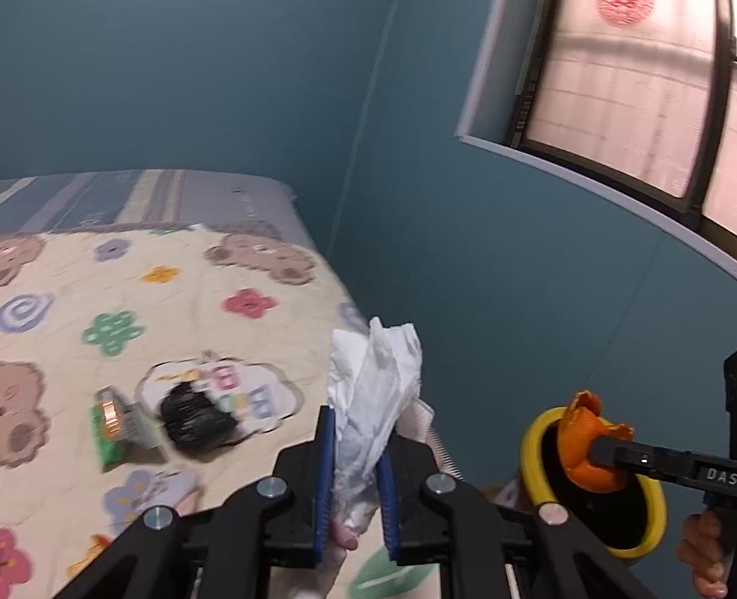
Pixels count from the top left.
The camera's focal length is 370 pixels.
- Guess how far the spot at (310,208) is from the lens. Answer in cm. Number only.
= 180.0
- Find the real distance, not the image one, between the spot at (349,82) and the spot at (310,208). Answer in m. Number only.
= 0.663
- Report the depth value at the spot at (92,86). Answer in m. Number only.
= 1.075
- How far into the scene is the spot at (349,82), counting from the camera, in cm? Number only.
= 151.8
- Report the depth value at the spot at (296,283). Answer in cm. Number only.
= 65.8
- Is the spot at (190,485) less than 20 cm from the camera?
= No
